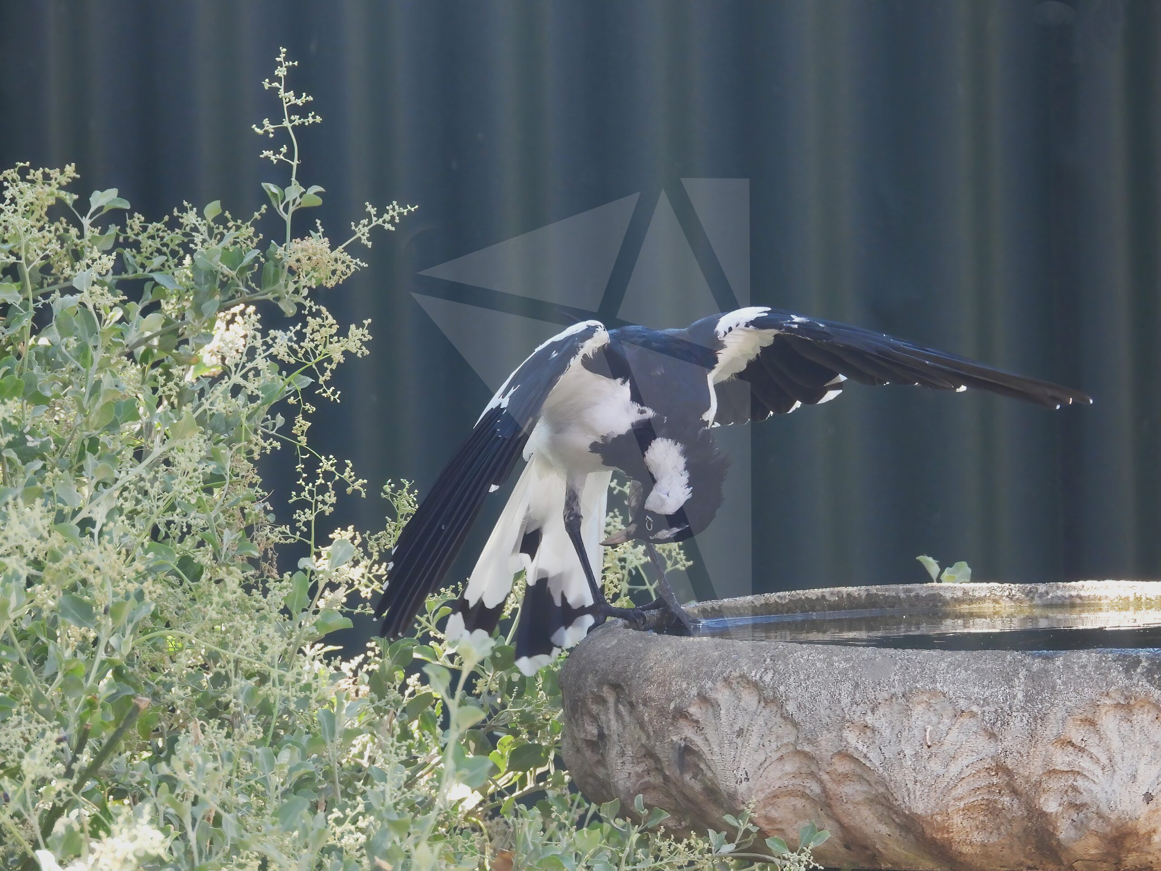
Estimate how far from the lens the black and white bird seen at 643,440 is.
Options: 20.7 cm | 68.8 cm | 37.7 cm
68.8 cm
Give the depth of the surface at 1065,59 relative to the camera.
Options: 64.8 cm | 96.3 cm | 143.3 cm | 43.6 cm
96.3 cm
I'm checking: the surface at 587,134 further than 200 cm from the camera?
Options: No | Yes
No
